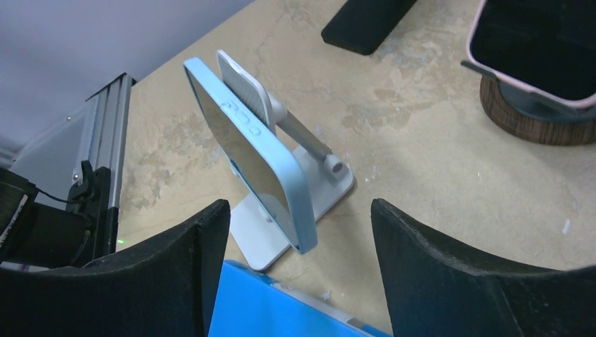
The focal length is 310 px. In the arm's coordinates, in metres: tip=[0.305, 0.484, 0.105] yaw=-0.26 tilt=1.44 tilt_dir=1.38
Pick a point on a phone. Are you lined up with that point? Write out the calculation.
Phone: at (266, 165)
Going straight down, the gripper lands at: (300, 204)
Gap right in the image ≈ -0.006 m
Gap up in the image ≈ 0.012 m
Image right, in the arm's axes = (cos(yaw), sin(yaw)) = (cos(-0.26), sin(-0.26)) = (0.966, -0.257)
Image up, in the arm's axes = (-sin(yaw), cos(yaw)) = (0.257, 0.966)
Move = gap right × image right + gap up × image up = -0.006 × (0.966, -0.257) + 0.012 × (0.257, 0.966) = (-0.003, 0.013) m
Goal = tip + move = (0.305, 0.484) + (-0.003, 0.013) = (0.302, 0.497) m
Length of the move = √((-0.003)² + 0.013²) = 0.013 m
Lined up (within 0.02 m)? 0.013 < 0.02, so yes
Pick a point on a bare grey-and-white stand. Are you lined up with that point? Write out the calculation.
Bare grey-and-white stand: at (257, 234)
Going straight down, the gripper lands at: (300, 204)
Gap right in the image ≈ -0.079 m
Gap up in the image ≈ 0.022 m (measured parallel to the ground, though from here the point appears below the landing spot)
Image right, in the arm's axes = (cos(yaw), sin(yaw)) = (cos(-0.26), sin(-0.26)) = (0.966, -0.257)
Image up, in the arm's axes = (-sin(yaw), cos(yaw)) = (0.257, 0.966)
Move = gap right × image right + gap up × image up = -0.079 × (0.966, -0.257) + 0.022 × (0.257, 0.966) = (-0.071, 0.042) m
Goal = tip + move = (0.305, 0.484) + (-0.071, 0.042) = (0.234, 0.526) m
Length of the move = √((-0.071)² + 0.042²) = 0.082 m
Lined up (within 0.02 m)? 0.082 ≥ 0.02, so no
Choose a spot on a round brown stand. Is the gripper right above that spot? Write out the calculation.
Round brown stand: at (535, 129)
Going straight down, the gripper lands at: (300, 204)
Gap right in the image ≈ 0.127 m
Gap up in the image ≈ 0.060 m
Image right, in the arm's axes = (cos(yaw), sin(yaw)) = (cos(-0.26), sin(-0.26)) = (0.966, -0.257)
Image up, in the arm's axes = (-sin(yaw), cos(yaw)) = (0.257, 0.966)
Move = gap right × image right + gap up × image up = 0.127 × (0.966, -0.257) + 0.060 × (0.257, 0.966) = (0.138, 0.025) m
Goal = tip + move = (0.305, 0.484) + (0.138, 0.025) = (0.443, 0.509) m
Length of the move = √(0.138² + 0.025²) = 0.140 m
Lined up (within 0.02 m)? 0.140 ≥ 0.02, so no
